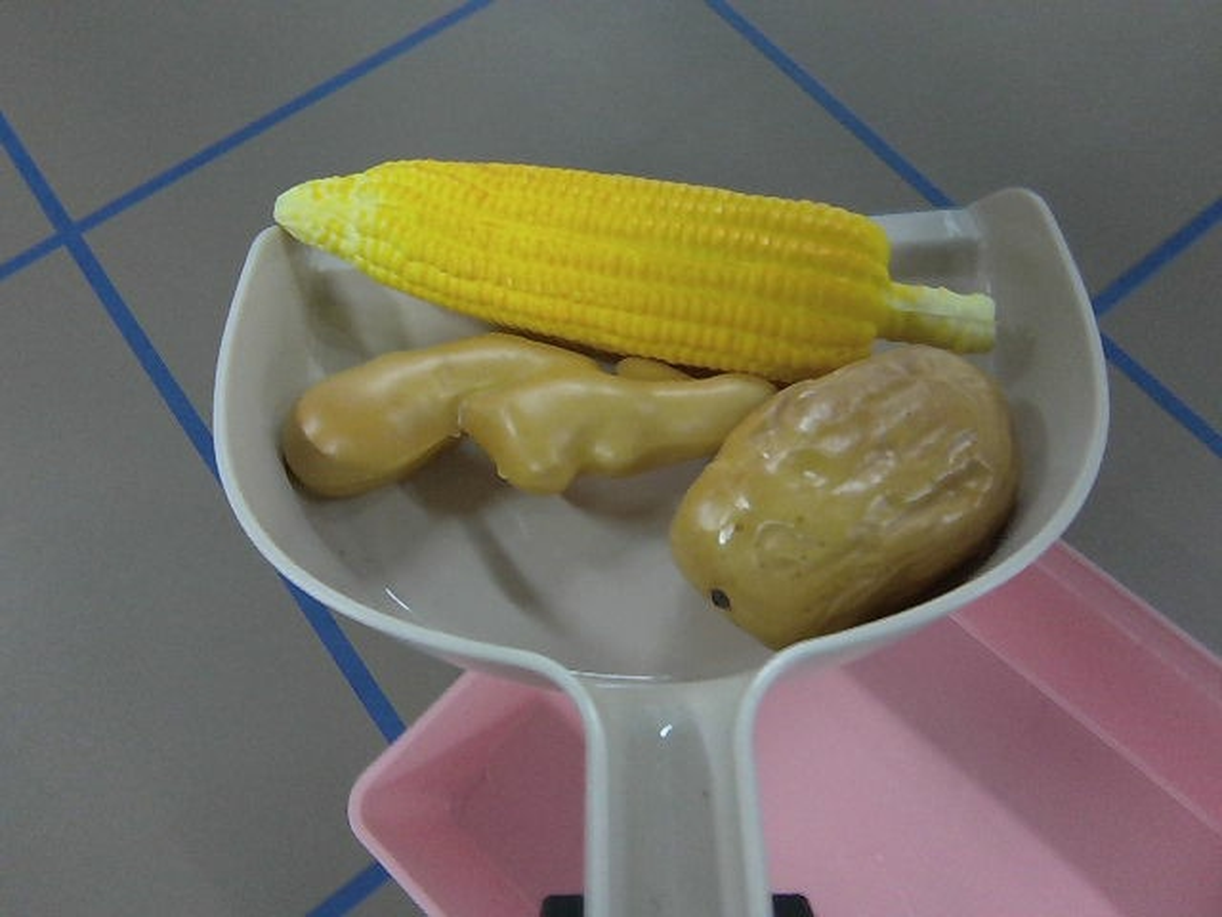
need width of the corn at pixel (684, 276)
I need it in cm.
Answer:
4.2cm
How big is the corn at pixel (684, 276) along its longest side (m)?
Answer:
0.179m
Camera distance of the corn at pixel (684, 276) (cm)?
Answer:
20.8cm
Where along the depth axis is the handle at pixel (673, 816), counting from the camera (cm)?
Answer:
13.1cm
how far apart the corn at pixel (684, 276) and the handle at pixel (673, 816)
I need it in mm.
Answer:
123mm
